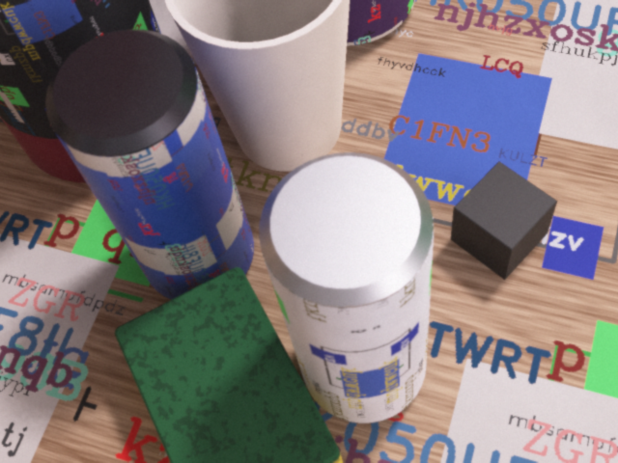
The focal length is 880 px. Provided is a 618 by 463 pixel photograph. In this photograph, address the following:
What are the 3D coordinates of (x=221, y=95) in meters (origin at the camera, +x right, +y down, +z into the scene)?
(-0.038, -0.059, 0.378)

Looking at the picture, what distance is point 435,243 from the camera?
40.6cm

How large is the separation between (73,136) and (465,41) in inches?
9.46

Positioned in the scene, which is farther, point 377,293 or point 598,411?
point 598,411

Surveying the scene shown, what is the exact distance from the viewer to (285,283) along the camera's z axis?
260 mm

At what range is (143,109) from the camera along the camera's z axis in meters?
0.29

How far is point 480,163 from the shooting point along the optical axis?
423 mm

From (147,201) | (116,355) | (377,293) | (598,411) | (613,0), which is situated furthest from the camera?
(613,0)

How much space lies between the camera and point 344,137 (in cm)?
43.8

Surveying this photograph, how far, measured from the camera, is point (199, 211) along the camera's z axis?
336 mm

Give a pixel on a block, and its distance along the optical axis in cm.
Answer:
(502,219), 37.4 cm

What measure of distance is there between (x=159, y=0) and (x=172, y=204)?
8.31 inches

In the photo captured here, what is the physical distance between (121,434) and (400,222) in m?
0.18

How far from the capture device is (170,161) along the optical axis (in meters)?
0.30

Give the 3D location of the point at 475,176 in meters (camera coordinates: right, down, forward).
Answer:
(0.079, -0.026, 0.421)

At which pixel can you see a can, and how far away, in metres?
(352,280), 0.255 metres

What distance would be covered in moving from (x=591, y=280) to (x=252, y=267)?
152 mm

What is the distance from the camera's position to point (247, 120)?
1.276ft

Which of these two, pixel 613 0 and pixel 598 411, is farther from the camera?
pixel 613 0
